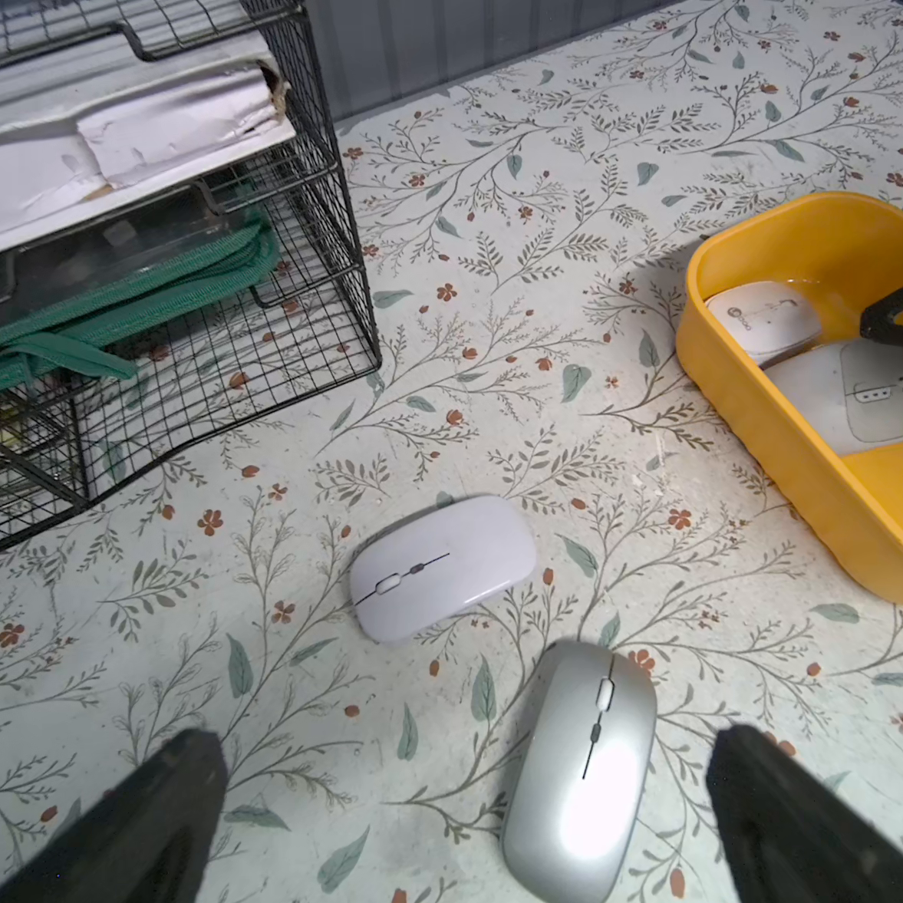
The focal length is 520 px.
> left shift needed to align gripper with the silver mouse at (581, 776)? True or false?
False.
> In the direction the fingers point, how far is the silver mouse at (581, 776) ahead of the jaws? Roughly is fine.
9 cm.
